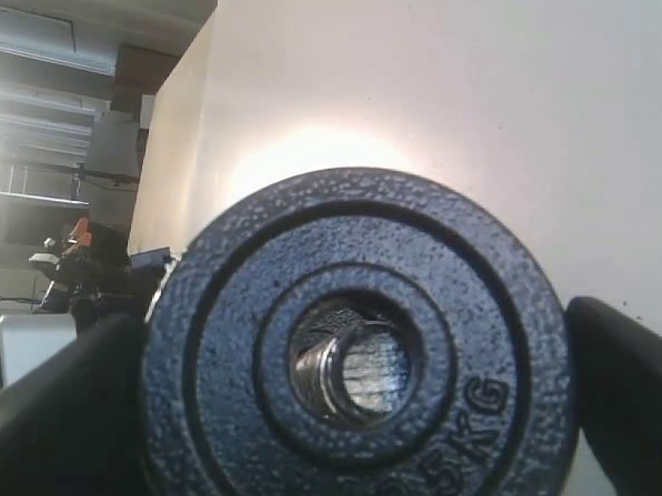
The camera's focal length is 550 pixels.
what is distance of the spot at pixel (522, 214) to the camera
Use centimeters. Somewhere near 24.0 centimeters.
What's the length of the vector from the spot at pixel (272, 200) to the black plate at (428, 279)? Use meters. Roughly 0.032 meters.
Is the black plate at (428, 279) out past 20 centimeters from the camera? No.
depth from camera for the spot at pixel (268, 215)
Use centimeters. Looks like 10.2 centimeters.
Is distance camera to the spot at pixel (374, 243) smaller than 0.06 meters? No.
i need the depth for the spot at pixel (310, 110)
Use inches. About 19.4 inches.
